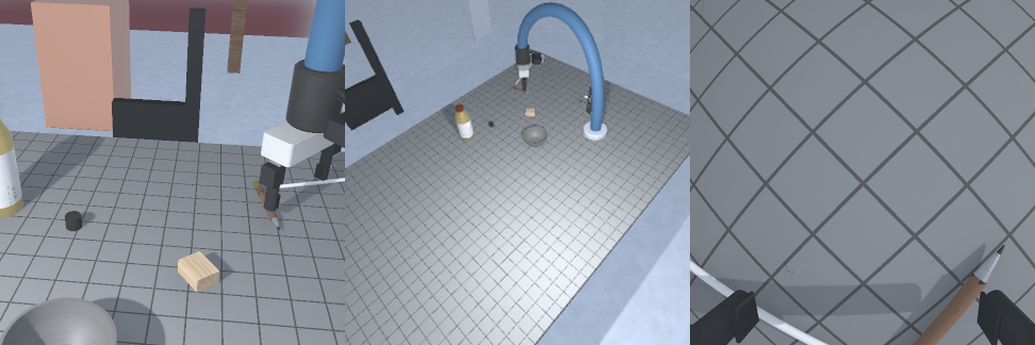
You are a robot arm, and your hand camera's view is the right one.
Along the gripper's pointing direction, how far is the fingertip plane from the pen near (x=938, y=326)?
11 millimeters
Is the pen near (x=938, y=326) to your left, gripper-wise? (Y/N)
N
